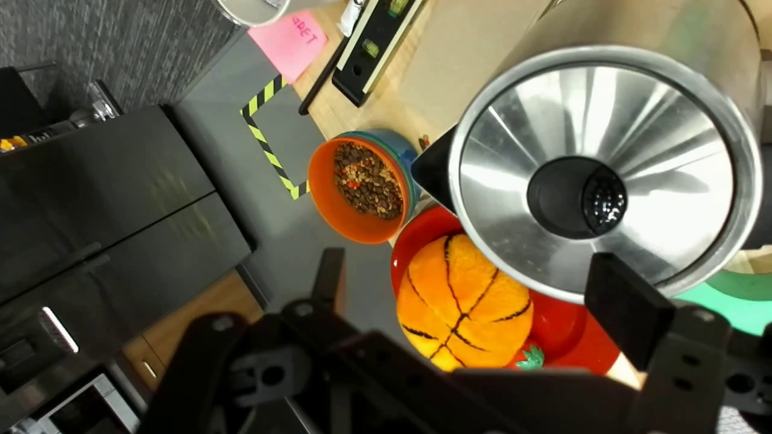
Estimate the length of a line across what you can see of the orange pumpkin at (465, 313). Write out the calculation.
True span ≈ 13.7 cm
Endpoints: (409, 264), (514, 356)
Span in pixels = √((514 - 409)² + (356 - 264)²) = 140 px
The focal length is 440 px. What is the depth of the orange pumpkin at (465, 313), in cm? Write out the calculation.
Distance from the camera = focal length · true span / span in pixels = 440 · 13.7 / 140 = 43.1 cm
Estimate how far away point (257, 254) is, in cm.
252.4
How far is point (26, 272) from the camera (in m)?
1.59
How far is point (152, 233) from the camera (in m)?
1.99
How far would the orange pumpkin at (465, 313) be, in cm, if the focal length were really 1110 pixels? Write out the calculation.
Distance from the camera = focal length · true span / span in pixels = 1110 · 13.7 / 140 = 108.6 cm
